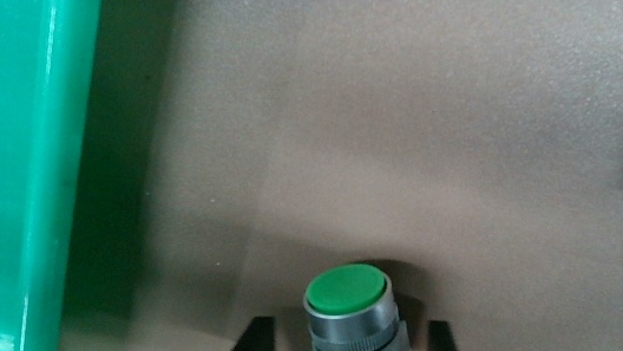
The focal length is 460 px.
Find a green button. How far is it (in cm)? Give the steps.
Pixel: (349, 288)
Edge pixels: (307, 296), (386, 282)
Apparent size = √((386 - 307)² + (296 - 282)²) = 80 px
Actual size ≈ 2.4 cm
Depth = focal length × actual size / apparent size = 460 × 2.4 / 80 = 13.8 cm
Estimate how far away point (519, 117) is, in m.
0.136
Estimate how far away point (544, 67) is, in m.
0.131
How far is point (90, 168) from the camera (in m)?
0.143
